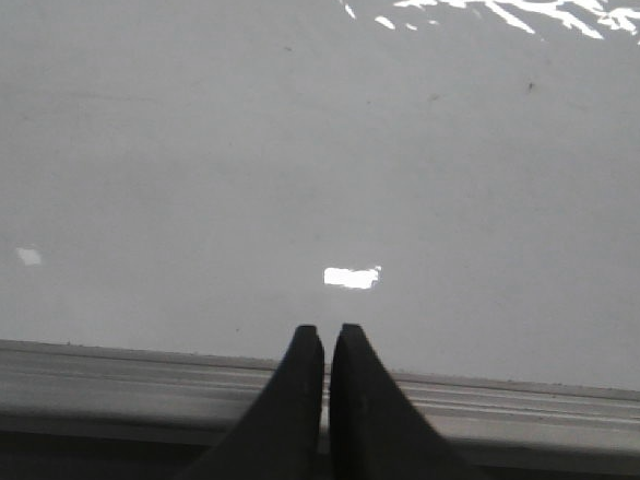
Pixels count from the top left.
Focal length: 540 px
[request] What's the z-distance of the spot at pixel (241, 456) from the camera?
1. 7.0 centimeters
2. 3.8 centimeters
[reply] 1
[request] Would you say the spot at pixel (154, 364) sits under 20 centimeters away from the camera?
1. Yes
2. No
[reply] 1
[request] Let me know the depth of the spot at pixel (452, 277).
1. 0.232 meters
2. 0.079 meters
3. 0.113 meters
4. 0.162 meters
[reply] 4
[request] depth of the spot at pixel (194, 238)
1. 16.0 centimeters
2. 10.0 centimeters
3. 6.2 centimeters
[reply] 1
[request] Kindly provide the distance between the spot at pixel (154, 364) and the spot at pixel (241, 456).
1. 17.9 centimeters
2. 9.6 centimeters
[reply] 2
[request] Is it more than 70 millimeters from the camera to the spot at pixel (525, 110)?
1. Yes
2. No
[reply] 1
